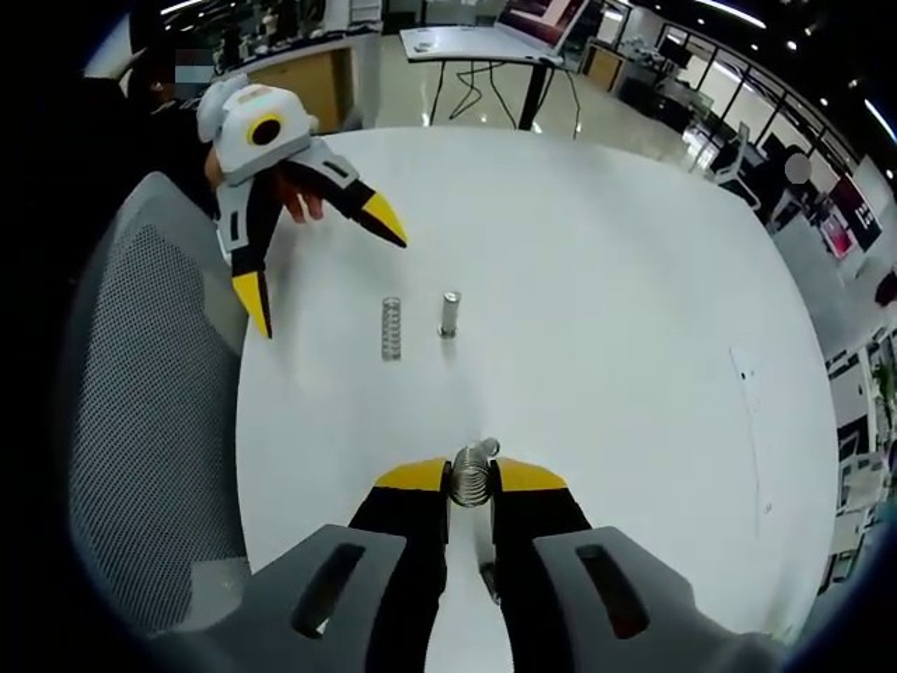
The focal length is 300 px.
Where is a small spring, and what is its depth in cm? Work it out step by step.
Location: (390, 321)
Edge pixels: (391, 297), (391, 361)
Size in pixels = 361 − 297 = 64 px
True size ≈ 5.5 cm
Depth = focal length × true size / size in pixels = 300 × 5.5 / 64 = 25.8 cm
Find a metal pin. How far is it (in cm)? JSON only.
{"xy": [453, 297], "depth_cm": 20.3}
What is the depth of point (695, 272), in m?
0.335
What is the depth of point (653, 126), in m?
2.775
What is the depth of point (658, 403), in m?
0.241
